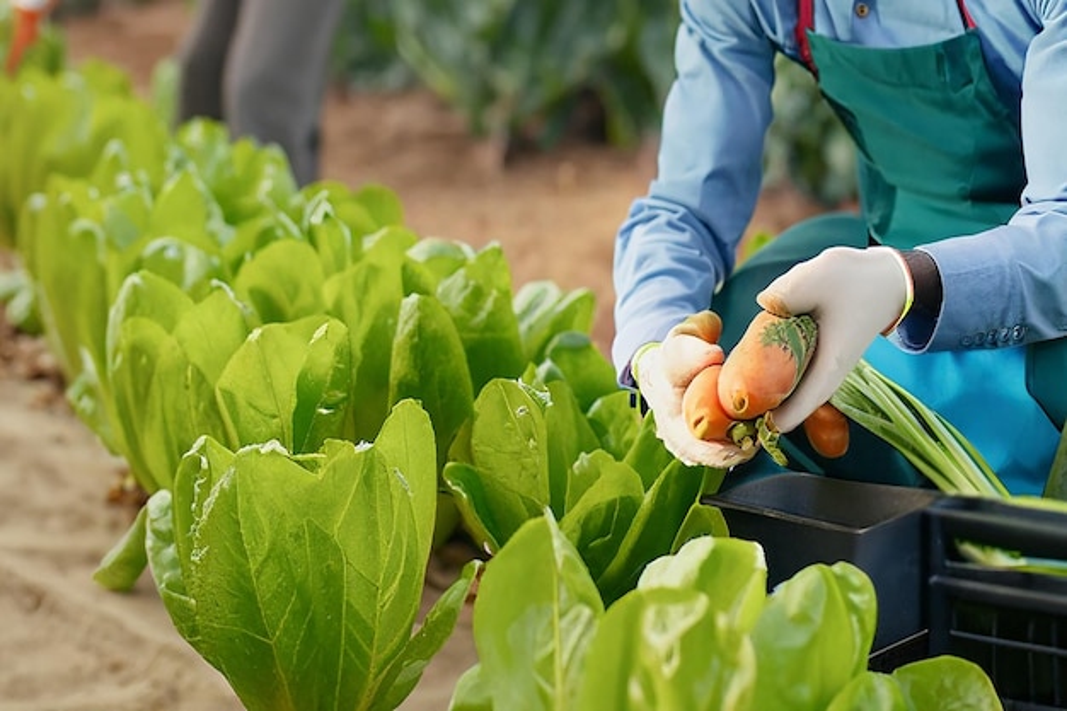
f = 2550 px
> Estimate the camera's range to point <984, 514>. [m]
About 1.875 m.
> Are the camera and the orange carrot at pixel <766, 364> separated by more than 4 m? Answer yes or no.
No.
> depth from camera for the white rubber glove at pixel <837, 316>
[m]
It's about 1.902 m away.
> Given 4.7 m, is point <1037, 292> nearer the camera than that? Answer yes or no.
Yes.
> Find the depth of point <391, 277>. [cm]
251.7 cm from the camera.
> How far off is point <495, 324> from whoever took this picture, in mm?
Maybe 2470 mm.
